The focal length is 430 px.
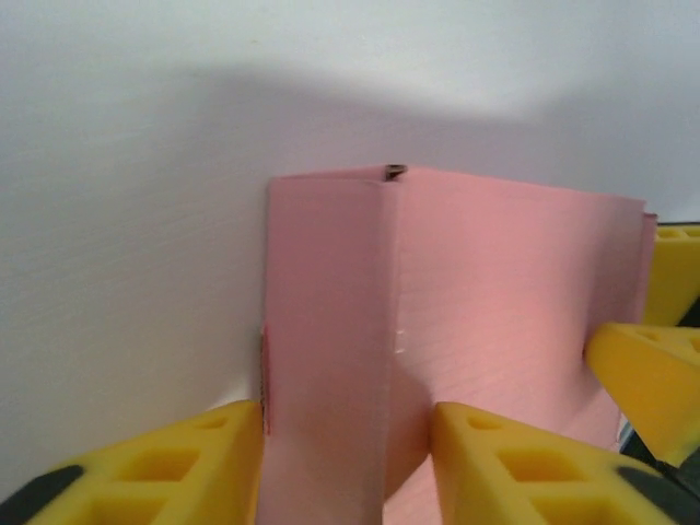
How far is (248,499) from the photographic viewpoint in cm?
8.0

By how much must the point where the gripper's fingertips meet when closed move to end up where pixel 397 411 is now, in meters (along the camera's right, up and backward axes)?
(0.008, 0.006, 0.012)

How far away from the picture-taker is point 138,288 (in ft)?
0.28

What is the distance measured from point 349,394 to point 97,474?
0.04 meters

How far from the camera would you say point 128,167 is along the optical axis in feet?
0.26

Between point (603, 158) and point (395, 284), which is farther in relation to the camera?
point (603, 158)

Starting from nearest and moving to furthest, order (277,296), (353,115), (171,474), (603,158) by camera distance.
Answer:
1. (171,474)
2. (277,296)
3. (353,115)
4. (603,158)

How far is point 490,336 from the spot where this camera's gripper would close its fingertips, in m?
0.04

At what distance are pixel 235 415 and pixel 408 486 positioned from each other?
0.04m

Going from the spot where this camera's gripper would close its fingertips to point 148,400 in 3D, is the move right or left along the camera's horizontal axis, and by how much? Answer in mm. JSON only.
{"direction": "left", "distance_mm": 43}

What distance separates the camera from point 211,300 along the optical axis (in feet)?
0.31

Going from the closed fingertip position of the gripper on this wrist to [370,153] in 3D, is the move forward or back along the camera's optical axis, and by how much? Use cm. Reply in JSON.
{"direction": "forward", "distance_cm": 2.8}

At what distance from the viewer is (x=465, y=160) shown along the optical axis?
152 mm

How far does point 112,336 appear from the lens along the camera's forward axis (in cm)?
8.2

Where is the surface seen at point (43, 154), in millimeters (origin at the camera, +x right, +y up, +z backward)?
(-50, 18, -71)

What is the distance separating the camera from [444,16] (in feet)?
0.44

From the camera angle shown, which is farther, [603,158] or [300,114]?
[603,158]

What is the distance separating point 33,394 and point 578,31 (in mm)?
237

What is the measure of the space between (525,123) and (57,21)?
161 mm

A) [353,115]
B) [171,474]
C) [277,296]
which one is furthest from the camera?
[353,115]

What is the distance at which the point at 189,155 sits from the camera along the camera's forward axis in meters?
0.09

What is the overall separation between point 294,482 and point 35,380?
2.11 inches

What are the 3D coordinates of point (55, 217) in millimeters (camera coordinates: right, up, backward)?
(-50, 8, -73)

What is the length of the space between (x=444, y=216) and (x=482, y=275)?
20mm

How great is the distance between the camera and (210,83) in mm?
88

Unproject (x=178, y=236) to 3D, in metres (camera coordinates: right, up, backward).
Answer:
(-0.034, 0.005, -0.088)

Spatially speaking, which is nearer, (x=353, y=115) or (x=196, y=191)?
(x=196, y=191)
